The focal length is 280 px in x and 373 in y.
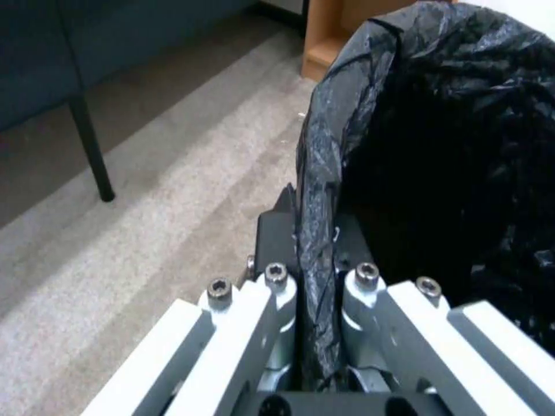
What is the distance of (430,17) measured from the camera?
5.51 inches

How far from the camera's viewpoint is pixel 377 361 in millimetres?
90

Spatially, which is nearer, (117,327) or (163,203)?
(117,327)

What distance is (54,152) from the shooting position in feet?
2.182

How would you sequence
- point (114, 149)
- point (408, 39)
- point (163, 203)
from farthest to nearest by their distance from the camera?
1. point (114, 149)
2. point (163, 203)
3. point (408, 39)

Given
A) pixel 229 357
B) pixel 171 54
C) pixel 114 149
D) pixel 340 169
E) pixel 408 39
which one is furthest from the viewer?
pixel 171 54

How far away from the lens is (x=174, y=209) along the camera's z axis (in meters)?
0.599

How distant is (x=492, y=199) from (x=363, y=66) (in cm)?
11.7

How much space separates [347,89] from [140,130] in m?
0.742

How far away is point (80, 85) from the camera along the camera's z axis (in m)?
0.458

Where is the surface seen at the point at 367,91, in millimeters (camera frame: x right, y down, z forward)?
(41, -39, 126)

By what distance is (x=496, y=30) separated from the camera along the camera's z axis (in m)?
0.140

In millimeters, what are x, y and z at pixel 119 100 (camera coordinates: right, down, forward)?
(-457, -235, 817)

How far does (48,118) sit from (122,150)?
0.238 meters

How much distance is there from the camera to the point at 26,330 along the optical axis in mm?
434

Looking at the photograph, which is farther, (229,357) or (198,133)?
(198,133)

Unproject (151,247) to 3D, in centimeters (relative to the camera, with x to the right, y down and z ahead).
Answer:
(-24.0, 5.7, 54.0)

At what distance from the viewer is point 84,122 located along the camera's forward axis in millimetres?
512

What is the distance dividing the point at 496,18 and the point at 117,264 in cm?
56.6

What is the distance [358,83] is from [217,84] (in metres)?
0.868

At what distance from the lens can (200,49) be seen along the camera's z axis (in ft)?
3.480

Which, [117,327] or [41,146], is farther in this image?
[41,146]

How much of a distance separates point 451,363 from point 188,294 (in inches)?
18.78
